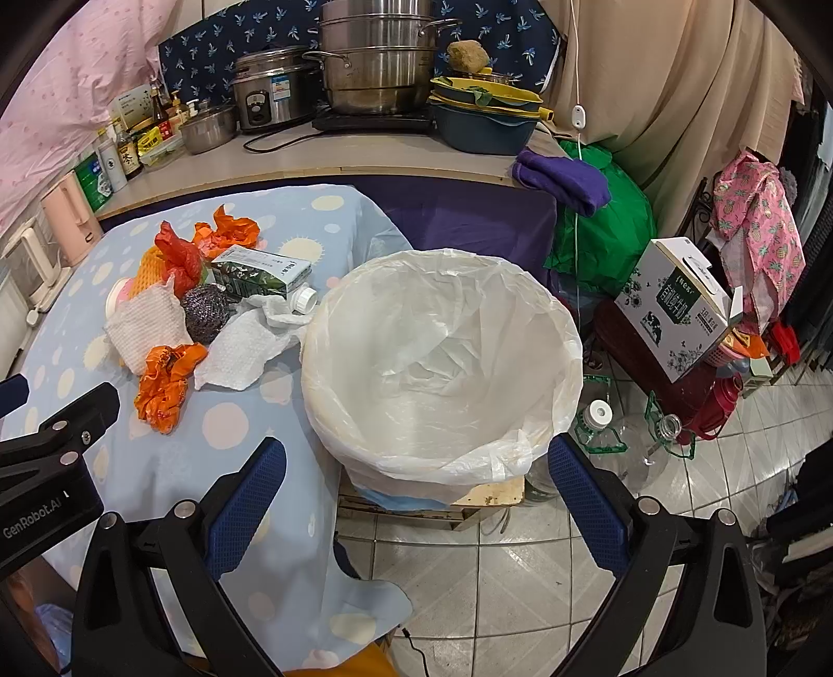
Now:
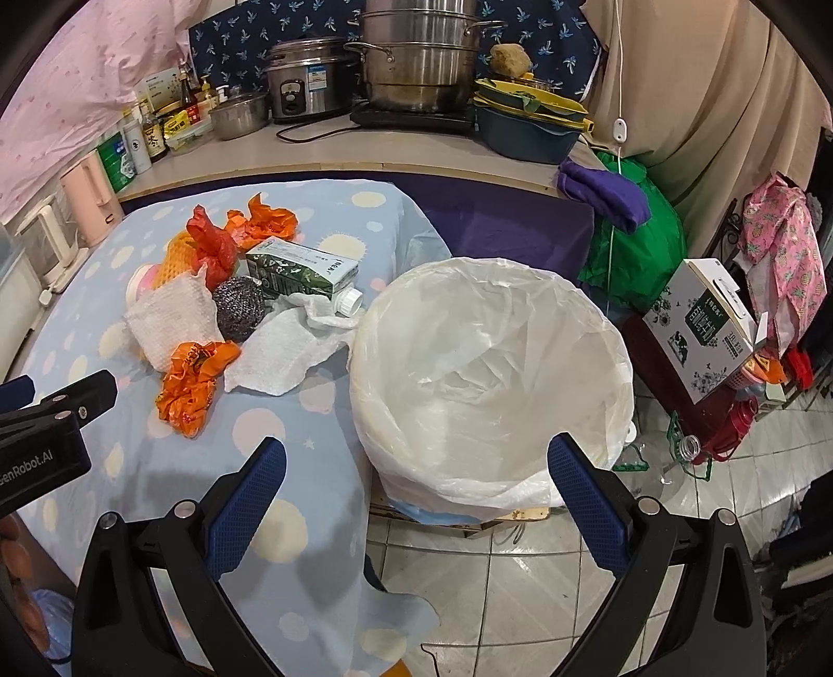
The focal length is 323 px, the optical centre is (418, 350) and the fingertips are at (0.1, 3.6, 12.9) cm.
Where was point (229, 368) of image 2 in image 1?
[198, 368]
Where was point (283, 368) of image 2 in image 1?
[245, 365]
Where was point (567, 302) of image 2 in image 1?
[515, 285]
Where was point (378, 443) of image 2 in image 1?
[325, 426]
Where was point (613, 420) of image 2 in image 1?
[560, 396]
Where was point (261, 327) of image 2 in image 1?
[225, 329]
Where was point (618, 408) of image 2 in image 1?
[566, 384]
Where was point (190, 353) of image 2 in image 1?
[162, 355]
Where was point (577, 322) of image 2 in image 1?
[526, 304]
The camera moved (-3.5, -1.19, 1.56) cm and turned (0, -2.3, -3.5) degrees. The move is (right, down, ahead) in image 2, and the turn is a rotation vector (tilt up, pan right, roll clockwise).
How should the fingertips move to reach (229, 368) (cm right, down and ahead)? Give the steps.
Same point in image 1: (198, 368)
Lens distortion: too large to triangulate
Depth by eye ≈ 25.8 cm
Right of the camera ≈ -17.3 cm
Down from the camera ≈ 1.7 cm
From the fingertips = (right, down, depth) - fingertips = (-17.3, 1.7, 25.8) - (0.1, 3.6, 12.9) = (-17.4, -1.9, 12.9) cm
Between the fingers? no
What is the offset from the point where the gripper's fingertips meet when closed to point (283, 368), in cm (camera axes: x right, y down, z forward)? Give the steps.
Same point in image 1: (245, 365)
Lens distortion: too large to triangulate
Depth by eye ≈ 27.8 cm
Right of the camera ≈ -12.4 cm
Down from the camera ≈ 1.7 cm
From the fingertips = (right, down, depth) - fingertips = (-12.4, 1.7, 27.8) - (0.1, 3.6, 12.9) = (-12.5, -1.9, 14.9) cm
Between the fingers? no
